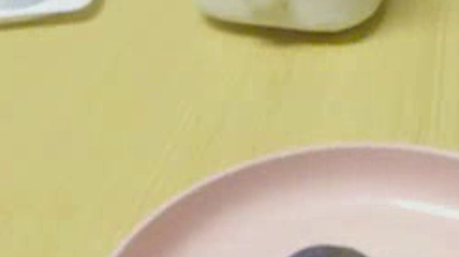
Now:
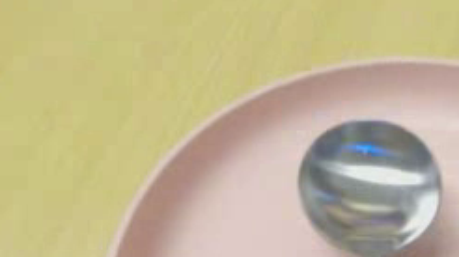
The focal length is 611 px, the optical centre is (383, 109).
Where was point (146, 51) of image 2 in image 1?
[99, 143]
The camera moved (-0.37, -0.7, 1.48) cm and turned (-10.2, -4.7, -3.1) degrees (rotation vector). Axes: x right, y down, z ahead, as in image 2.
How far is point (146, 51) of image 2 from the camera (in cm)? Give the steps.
Match in image 1: (99, 143)
Lens distortion: too large to triangulate
Depth by eye ≈ 30.1 cm
